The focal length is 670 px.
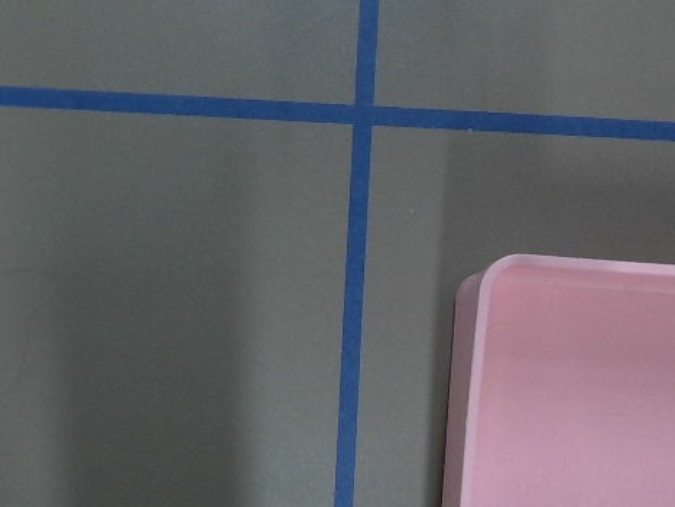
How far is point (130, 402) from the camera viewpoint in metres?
0.351

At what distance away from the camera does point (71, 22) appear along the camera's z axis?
0.354 meters

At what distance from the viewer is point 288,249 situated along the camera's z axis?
352 millimetres

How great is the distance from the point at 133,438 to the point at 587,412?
0.239 meters

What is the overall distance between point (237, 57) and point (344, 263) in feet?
0.397

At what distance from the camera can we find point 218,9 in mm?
354

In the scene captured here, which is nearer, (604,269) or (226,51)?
(604,269)

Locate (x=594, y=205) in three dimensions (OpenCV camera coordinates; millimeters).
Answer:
(136, -25, 351)

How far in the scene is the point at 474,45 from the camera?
35.3 centimetres

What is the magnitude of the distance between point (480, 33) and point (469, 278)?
129mm

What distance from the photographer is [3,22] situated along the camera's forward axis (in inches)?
13.94

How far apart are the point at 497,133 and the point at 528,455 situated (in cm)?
17.1

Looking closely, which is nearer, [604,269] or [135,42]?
[604,269]

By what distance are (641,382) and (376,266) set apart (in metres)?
0.153

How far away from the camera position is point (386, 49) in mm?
353

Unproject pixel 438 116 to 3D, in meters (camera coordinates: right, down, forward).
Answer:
(0.053, -0.072, 0.352)

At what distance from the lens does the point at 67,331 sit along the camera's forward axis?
1.154 ft

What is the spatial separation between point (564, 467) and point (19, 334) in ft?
0.964

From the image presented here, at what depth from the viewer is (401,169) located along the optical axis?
1.155 feet

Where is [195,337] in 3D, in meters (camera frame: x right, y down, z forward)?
(-0.074, 0.044, 0.351)
